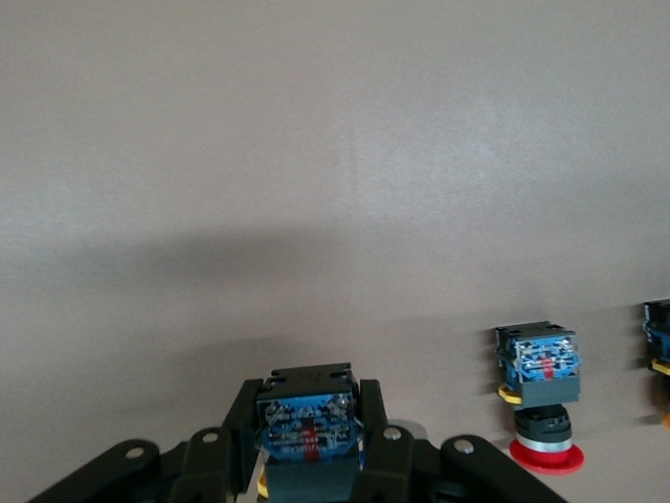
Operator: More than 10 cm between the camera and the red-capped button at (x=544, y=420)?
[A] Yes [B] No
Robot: A
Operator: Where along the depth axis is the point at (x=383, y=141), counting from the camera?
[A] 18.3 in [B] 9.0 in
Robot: B
